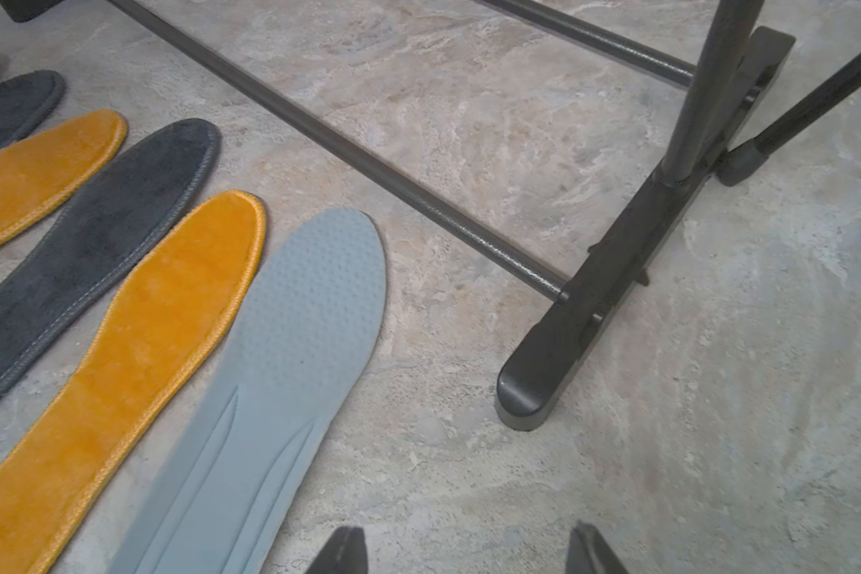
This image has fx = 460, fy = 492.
Prompt: With respect to the gripper, is the orange-yellow fuzzy insole at column 172, row 312 located on the left or on the right?
Response: left

Prompt: 400 mm forward along the gripper axis — would that still leave it short of the orange-yellow fuzzy insole at column 172, row 312?
Response: no

